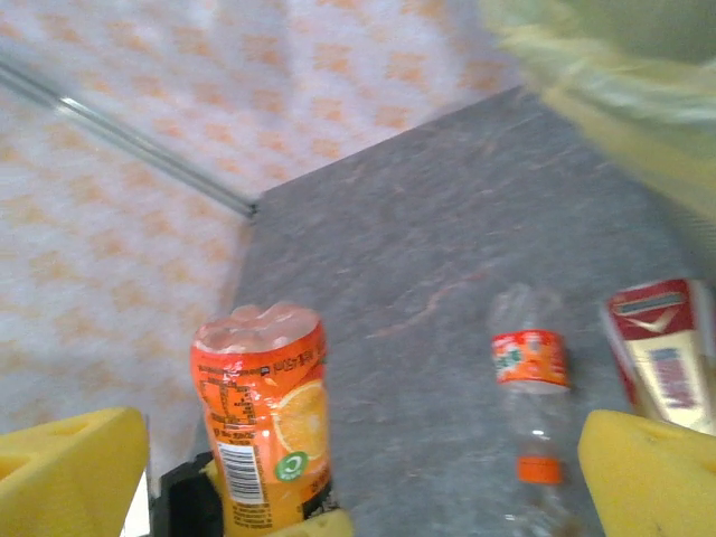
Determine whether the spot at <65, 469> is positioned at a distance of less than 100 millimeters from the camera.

Yes.

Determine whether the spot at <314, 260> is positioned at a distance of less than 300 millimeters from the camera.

No.

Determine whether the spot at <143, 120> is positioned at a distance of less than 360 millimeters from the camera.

No.

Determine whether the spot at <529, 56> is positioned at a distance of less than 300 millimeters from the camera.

Yes.

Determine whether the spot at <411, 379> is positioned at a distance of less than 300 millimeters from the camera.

No.

